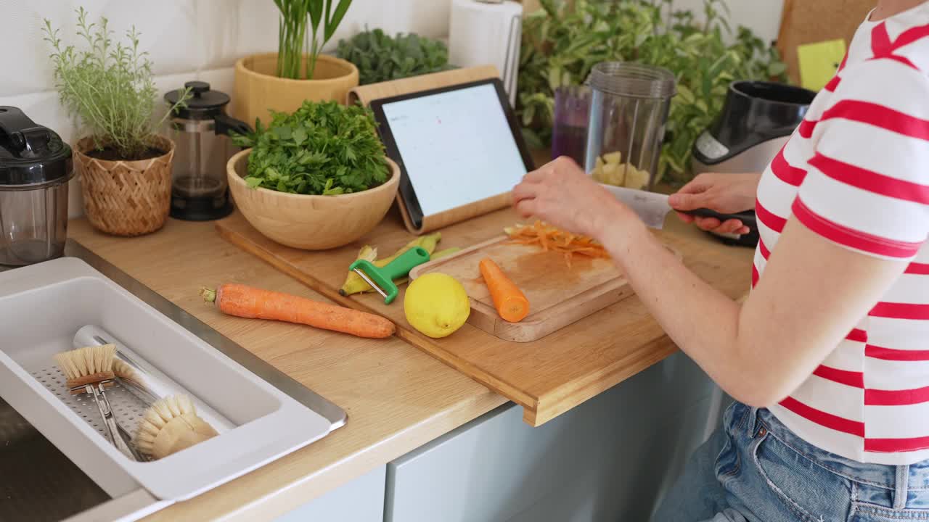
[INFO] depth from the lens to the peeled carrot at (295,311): 60.6 in
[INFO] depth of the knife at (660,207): 70.2 in
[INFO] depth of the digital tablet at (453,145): 73.3 in
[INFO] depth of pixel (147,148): 66.7 in
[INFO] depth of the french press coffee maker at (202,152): 70.0 in
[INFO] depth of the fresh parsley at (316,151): 64.8 in
